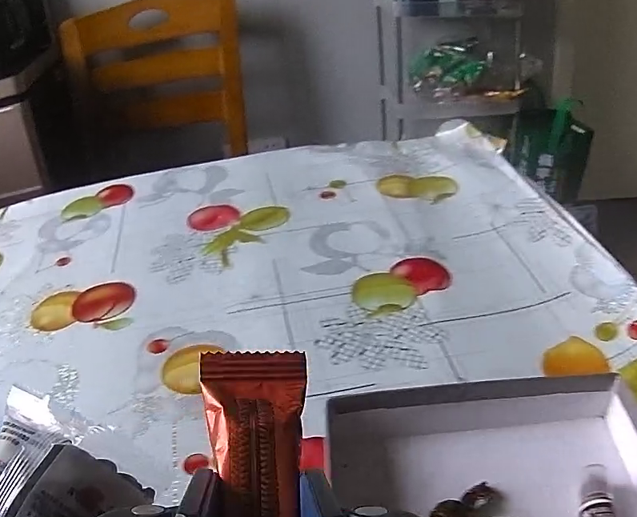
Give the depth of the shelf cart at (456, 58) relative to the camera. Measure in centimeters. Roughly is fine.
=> ~143 cm.
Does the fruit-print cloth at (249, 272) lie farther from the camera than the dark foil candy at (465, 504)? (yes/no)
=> Yes.
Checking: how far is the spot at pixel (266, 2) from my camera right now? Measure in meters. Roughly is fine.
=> ~1.42 m.
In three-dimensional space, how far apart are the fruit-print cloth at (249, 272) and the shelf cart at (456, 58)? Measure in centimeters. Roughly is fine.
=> ~112 cm.
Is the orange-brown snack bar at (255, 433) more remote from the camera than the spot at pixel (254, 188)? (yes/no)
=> No.
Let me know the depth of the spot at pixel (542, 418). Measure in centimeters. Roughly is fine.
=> ~35 cm.
